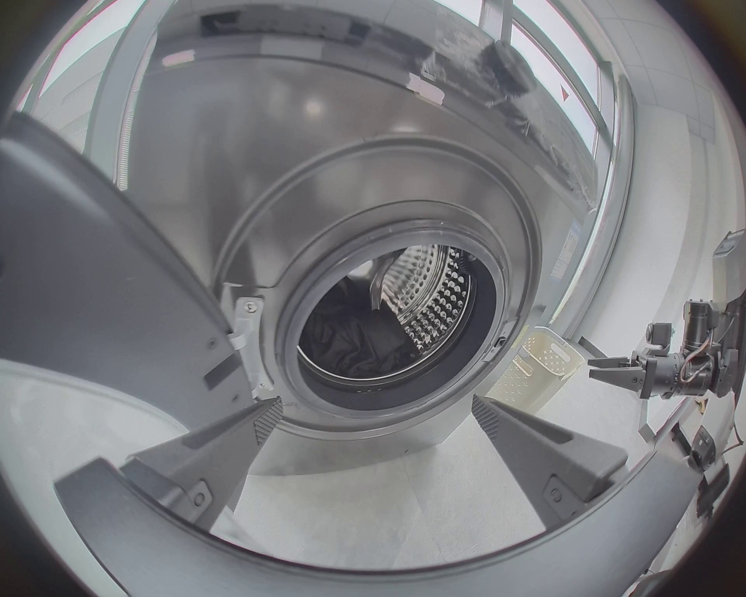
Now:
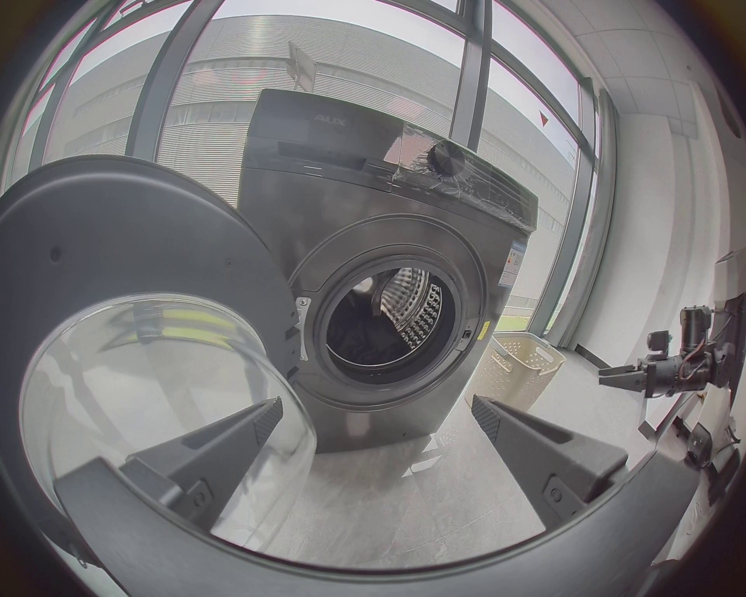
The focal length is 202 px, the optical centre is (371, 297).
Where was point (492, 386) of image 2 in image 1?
[507, 390]
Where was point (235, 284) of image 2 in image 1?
out of view
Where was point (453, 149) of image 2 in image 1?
[518, 58]
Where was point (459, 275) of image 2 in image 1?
[509, 260]
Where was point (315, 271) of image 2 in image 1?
[263, 246]
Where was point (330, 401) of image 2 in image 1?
[312, 431]
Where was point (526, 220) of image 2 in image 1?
[590, 193]
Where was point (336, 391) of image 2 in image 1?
[319, 421]
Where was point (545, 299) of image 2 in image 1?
hidden
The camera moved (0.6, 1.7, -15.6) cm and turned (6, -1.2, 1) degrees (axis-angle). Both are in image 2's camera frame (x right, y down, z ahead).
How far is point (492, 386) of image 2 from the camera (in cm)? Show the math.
Same point in image 1: (507, 390)
Lens distortion: too large to triangulate
Depth by eye ~ 69.4 cm
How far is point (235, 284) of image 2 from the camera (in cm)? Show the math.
Same point in image 1: out of view, so can't triangulate
Depth by eye ~ 15.8 cm
